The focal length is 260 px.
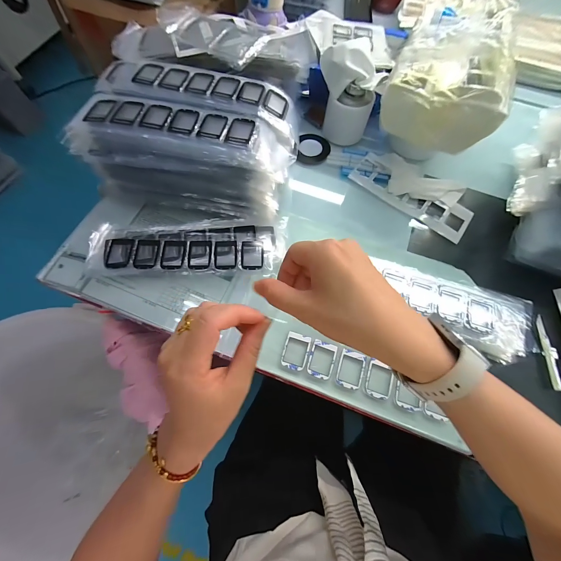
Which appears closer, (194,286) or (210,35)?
(194,286)

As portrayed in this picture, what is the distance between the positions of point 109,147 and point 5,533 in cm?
90.3

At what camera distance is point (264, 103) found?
39.2 cm

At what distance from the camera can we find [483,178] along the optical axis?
73.0 cm

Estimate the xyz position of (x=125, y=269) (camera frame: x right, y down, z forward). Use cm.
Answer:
(-24.0, -1.7, 39.7)

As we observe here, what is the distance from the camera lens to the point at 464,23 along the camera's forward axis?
40.7 centimetres

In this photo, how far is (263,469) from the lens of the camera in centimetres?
50.1

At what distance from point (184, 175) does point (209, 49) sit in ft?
0.778

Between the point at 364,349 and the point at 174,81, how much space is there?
476 mm

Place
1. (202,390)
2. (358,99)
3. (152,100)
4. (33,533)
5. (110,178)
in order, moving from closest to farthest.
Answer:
(202,390), (152,100), (110,178), (358,99), (33,533)

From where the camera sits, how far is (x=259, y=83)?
1.339 ft

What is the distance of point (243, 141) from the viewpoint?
36.2 centimetres

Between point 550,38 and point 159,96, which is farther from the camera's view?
point 550,38

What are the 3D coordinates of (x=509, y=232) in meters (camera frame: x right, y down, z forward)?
(0.412, -0.087, 0.461)

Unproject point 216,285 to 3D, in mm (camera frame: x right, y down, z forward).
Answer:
(-100, 8, 405)

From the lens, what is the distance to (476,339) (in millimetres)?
350

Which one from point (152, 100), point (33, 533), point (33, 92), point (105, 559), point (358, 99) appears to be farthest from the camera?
point (33, 92)

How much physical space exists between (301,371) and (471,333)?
0.237 metres

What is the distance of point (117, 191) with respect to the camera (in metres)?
0.449

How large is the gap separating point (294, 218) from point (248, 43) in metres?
0.312

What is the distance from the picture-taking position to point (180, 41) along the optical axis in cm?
44.2

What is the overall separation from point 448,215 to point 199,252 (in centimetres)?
45.4

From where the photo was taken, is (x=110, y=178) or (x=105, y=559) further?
(x=110, y=178)
